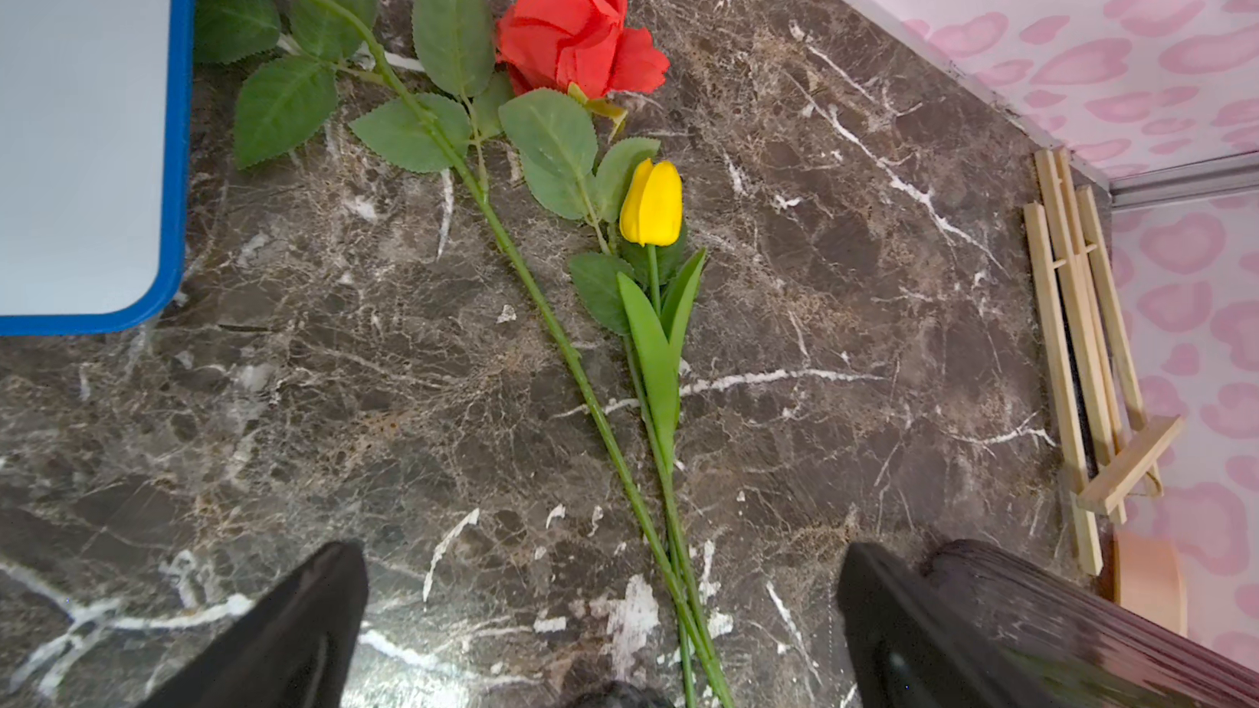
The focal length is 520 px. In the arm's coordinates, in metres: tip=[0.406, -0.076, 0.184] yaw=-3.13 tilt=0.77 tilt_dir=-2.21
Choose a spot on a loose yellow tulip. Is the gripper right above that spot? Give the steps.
Loose yellow tulip: at (652, 202)
Where the gripper would land: (417, 434)
Error right in the image ~ 0.109 m
Error up in the image ~ 0.109 m
Image right, in the arm's axes = (cos(yaw), sin(yaw)) = (cos(-3.13), sin(-3.13)) = (-1.000, -0.012)
Image up, in the arm's axes = (-sin(yaw), cos(yaw)) = (0.012, -1.000)
Move = error right * image right + error up * image up = 0.109 * (-1.000, -0.012) + 0.109 * (0.012, -1.000) = (-0.108, -0.110) m
Goal = tip + move = (0.406, -0.076) + (-0.108, -0.110) = (0.298, -0.186) m
Length of the move = sqrt((-0.108)**2 + (-0.110)**2) = 0.154 m
Lined up (within 0.02 m)? 0.154 >= 0.02, so no
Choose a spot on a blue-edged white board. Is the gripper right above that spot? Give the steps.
Blue-edged white board: at (26, 58)
Where the gripper would land: (417, 434)
Error right in the image ~ -0.131 m
Error up in the image ~ 0.125 m
Image right, in the arm's axes = (cos(yaw), sin(yaw)) = (cos(-3.13), sin(-3.13)) = (-1.000, -0.012)
Image up, in the arm's axes = (-sin(yaw), cos(yaw)) = (0.012, -1.000)
Move = error right * image right + error up * image up = -0.131 * (-1.000, -0.012) + 0.125 * (0.012, -1.000) = (0.133, -0.123) m
Goal = tip + move = (0.406, -0.076) + (0.133, -0.123) = (0.539, -0.199) m
Length of the move = sqrt(0.133**2 + (-0.123)**2) = 0.181 m
Lined up (within 0.02 m)? 0.181 >= 0.02, so no
